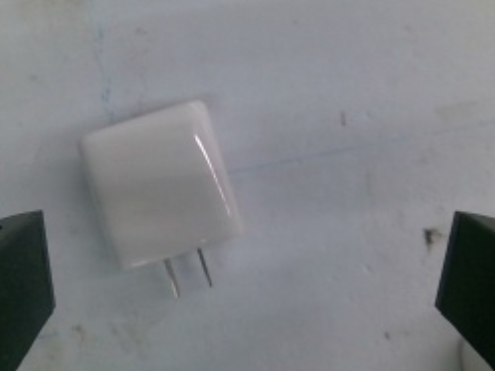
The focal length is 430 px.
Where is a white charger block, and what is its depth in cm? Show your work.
Position in the image: (154, 160)
Endpoints: (140, 119), (182, 252)
Apparent size = sqrt((182 - 140)^2 + (252 - 119)^2) = 139 px
Physical size: about 4.8 cm
Distance = focal length * physical size / apparent size = 430 * 4.8 / 139 = 14.8 cm
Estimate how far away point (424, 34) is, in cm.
17.0
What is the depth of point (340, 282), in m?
0.173
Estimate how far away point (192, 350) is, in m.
0.175
